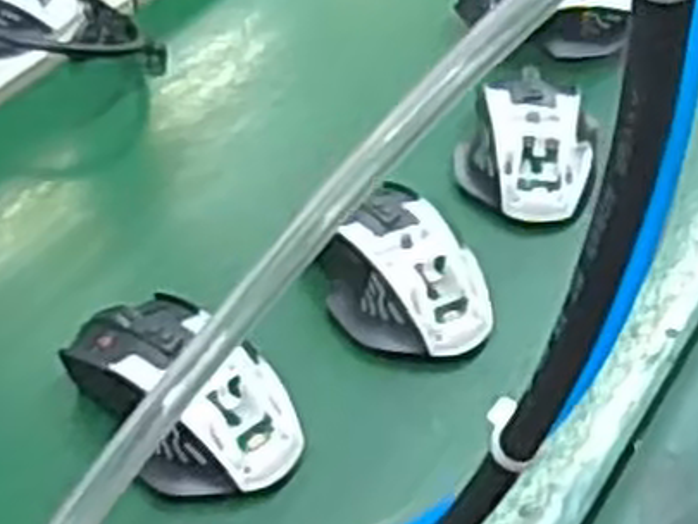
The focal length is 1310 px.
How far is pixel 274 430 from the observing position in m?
0.57

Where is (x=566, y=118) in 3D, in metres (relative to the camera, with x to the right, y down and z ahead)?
(0.117, -0.078, 0.704)

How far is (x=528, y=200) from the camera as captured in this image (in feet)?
2.26

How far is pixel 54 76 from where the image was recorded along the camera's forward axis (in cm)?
80.1

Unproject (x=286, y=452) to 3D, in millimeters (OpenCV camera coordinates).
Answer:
(-26, 82, 566)

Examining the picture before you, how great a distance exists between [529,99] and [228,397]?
25.6cm

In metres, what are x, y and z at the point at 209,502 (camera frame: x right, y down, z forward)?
(-0.059, 0.101, 0.556)

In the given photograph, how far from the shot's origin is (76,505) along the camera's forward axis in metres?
0.27

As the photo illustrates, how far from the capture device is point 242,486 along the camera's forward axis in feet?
1.82

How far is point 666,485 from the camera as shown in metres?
0.56

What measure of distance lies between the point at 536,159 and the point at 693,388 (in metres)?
0.16

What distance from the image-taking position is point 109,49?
0.78 metres

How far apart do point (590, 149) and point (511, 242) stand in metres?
0.07

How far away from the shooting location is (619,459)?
0.58m

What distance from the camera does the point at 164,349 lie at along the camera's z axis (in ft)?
1.86
